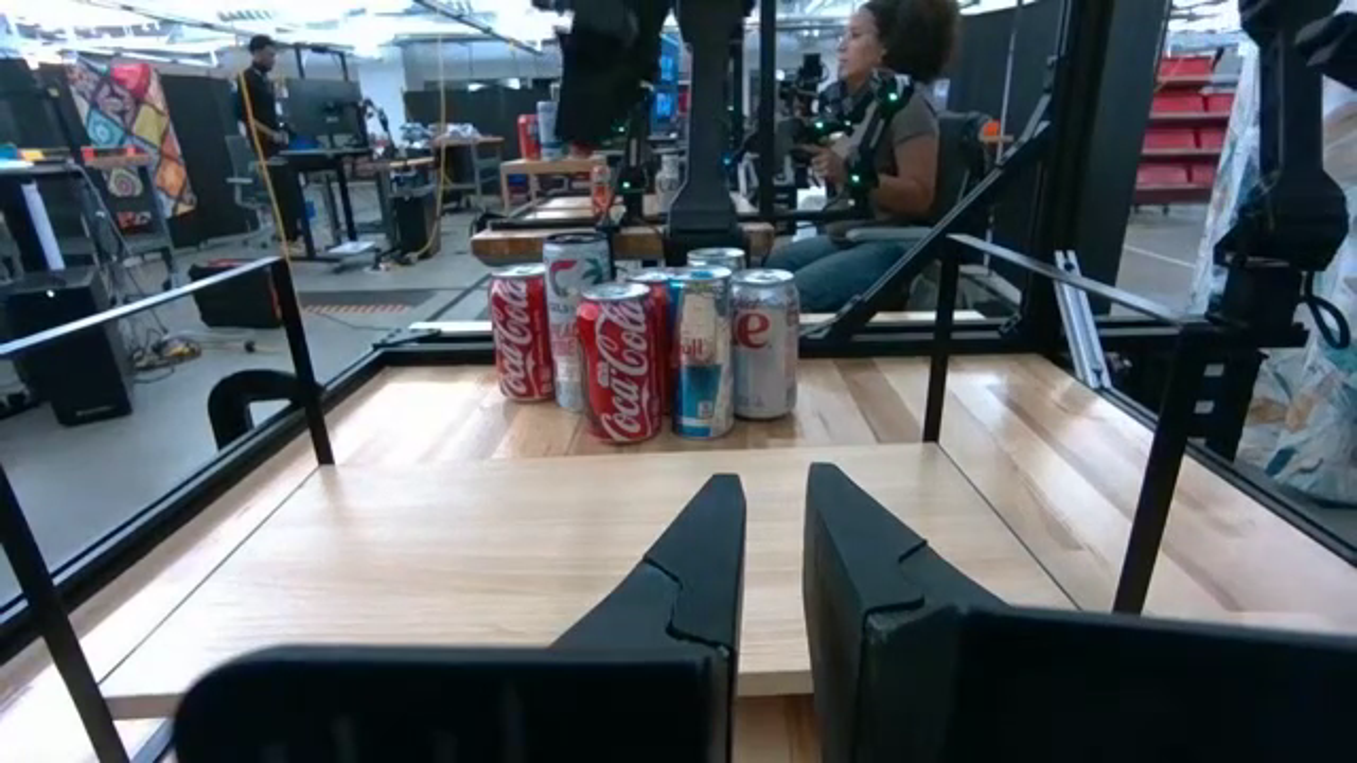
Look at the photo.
Prompt: If this photo were rotated 90 degrees counterclockwise, would the silver-and-white aluminium drink can near [766, 304] be above or below the red can near [520, 325]?
Response: Above.

Prompt: If someone meant to list the silver-and-white aluminium drink can near [766, 304] and the red can near [520, 325] from left to right but mistakenly went right to left, which would they name first, the red can near [520, 325] or the silver-and-white aluminium drink can near [766, 304]?
Response: The silver-and-white aluminium drink can.

